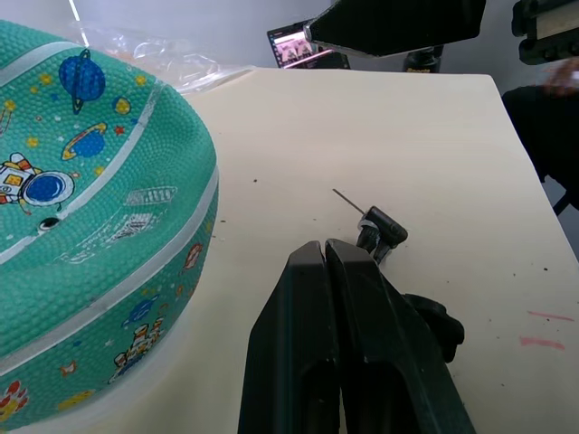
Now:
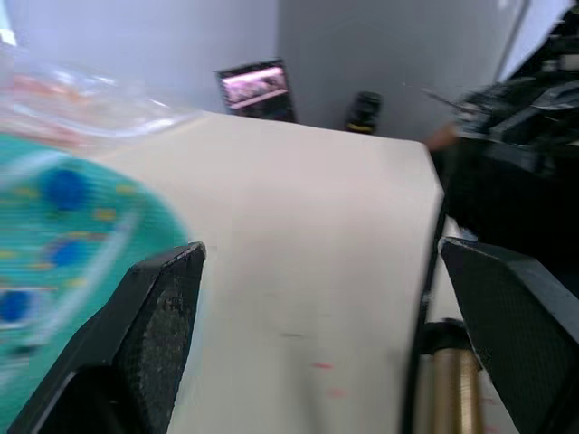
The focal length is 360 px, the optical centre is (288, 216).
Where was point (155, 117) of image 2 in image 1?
[205, 73]
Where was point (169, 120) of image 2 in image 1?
[217, 72]
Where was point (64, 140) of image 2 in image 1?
hidden
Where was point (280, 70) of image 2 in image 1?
hidden
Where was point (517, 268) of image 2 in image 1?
on the gripper
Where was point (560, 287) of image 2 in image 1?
on the gripper
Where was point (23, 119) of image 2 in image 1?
hidden
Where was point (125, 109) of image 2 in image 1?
[176, 66]
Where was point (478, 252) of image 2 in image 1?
on the gripper
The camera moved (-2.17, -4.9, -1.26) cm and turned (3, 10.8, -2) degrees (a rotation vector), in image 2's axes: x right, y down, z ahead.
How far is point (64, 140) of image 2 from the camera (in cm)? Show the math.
In image 1: hidden, so can't triangulate
Depth ≈ 41.6 cm
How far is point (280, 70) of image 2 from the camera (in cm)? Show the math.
In image 1: hidden, so can't triangulate
Depth ≈ 98.2 cm
